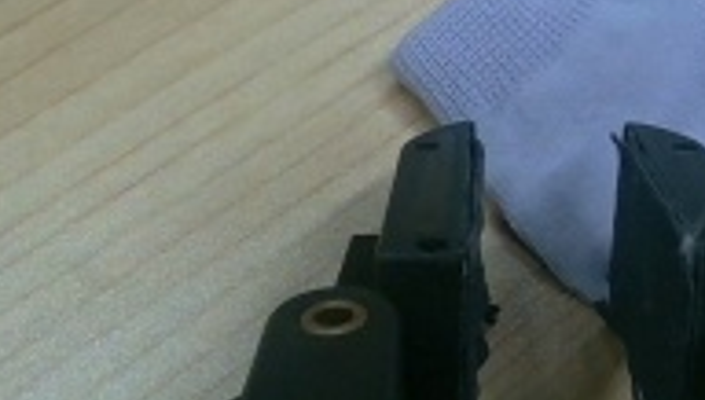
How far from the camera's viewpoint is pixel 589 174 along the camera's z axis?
0.10 metres

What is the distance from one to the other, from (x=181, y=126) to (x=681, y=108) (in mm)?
73

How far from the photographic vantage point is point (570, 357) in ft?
0.34

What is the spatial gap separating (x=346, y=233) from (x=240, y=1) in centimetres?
4.5

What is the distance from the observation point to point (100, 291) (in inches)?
4.53

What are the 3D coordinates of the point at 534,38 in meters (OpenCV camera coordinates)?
(0.025, -0.022, 0.106)

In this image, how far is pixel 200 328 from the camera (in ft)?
0.37

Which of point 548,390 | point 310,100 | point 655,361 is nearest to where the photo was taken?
point 655,361

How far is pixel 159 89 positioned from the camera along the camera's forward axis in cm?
12.8

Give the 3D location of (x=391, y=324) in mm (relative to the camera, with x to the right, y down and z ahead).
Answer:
(3, 11, 68)

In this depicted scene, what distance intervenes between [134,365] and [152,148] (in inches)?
1.26

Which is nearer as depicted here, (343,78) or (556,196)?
(556,196)

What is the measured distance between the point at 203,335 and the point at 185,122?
0.109ft

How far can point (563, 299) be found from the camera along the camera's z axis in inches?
4.14

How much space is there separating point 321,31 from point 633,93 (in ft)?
0.17

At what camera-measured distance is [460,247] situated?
72 millimetres

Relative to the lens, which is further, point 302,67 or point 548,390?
point 302,67

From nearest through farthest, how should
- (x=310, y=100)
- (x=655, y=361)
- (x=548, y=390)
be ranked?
1. (x=655, y=361)
2. (x=548, y=390)
3. (x=310, y=100)

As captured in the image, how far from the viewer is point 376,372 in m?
0.06

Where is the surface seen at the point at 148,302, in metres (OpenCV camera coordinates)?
(-0.027, 0.014, 0.114)

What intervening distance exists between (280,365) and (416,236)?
0.058 feet

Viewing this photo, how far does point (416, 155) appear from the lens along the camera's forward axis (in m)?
0.09
